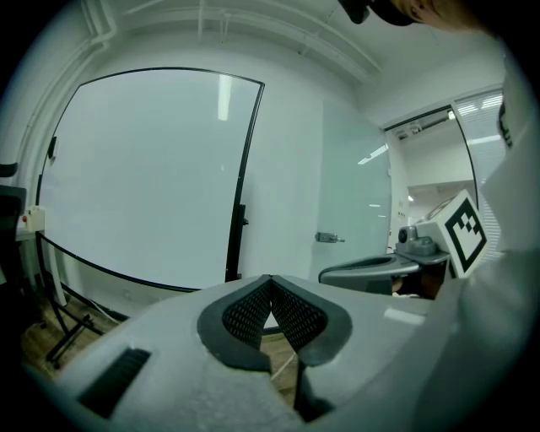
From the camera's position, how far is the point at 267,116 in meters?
0.945

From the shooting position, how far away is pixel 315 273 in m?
0.988

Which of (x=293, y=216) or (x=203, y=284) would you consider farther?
(x=293, y=216)

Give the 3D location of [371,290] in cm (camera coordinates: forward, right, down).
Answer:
(9.1, 9.5, 7.2)

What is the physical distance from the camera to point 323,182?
0.999 meters

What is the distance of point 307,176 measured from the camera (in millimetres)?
1045

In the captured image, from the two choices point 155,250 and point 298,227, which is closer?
point 155,250

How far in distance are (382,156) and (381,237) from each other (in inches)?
35.68

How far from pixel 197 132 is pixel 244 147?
0.582ft

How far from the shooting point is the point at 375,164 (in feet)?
3.510

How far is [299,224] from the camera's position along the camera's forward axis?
1.027 meters

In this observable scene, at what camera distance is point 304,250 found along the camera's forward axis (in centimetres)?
104.2

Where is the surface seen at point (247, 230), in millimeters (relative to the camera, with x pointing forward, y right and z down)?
(918, -171, 118)

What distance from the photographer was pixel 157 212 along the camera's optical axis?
1.082ft

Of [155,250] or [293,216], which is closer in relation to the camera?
[155,250]

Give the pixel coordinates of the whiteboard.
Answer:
(144, 177)

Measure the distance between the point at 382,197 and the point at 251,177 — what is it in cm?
132.3

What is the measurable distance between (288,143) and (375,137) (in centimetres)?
111.0
